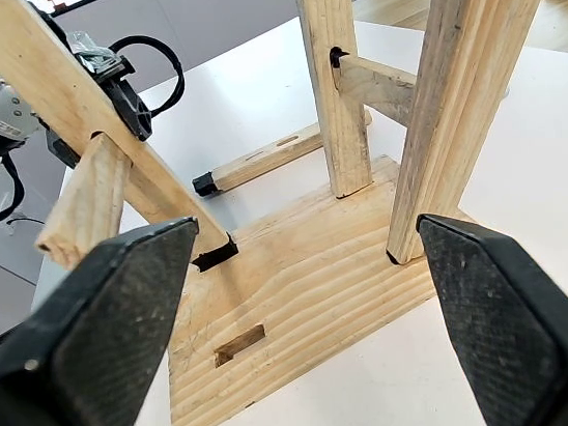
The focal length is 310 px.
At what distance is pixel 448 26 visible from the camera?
0.109 m

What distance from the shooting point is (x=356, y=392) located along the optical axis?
181 mm

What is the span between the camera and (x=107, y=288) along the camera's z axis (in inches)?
2.42

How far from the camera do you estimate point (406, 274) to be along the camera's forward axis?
0.216m

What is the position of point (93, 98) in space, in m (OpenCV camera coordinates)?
(-0.112, -0.067, 0.193)

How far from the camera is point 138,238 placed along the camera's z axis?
0.075 m

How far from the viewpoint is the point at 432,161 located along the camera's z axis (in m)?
0.146

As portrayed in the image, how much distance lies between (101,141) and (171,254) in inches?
5.66

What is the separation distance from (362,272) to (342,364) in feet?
0.211

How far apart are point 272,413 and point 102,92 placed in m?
0.217

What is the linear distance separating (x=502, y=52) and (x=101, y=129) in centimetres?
21.3

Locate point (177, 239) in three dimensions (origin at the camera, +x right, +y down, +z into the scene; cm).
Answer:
(-3.0, 0.8, 9.2)

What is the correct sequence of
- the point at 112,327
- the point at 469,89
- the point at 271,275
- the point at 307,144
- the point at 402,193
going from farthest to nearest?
the point at 307,144
the point at 271,275
the point at 402,193
the point at 469,89
the point at 112,327

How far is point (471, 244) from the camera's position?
2.72 inches

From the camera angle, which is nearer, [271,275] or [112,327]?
[112,327]

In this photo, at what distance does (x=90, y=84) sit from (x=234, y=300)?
0.553ft

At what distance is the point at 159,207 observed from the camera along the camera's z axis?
23.9 cm

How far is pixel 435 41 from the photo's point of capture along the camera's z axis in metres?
0.117

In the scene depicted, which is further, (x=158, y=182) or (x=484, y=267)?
(x=158, y=182)

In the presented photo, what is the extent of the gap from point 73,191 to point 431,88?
165 mm

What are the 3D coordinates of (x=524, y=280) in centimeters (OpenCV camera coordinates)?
(4.5, 1.3, 5.6)

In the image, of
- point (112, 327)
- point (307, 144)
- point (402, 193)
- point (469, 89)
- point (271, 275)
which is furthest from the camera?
point (307, 144)

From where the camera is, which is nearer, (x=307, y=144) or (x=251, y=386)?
(x=251, y=386)
